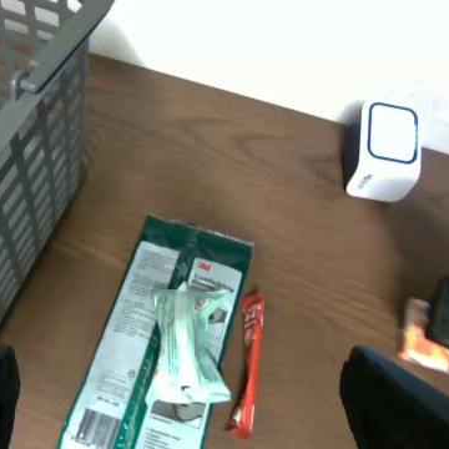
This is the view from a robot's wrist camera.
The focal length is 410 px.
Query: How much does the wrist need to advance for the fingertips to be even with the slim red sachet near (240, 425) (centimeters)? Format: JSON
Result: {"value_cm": 20.1}
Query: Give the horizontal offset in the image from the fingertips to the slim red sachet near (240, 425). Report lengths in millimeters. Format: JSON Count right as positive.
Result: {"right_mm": 63}
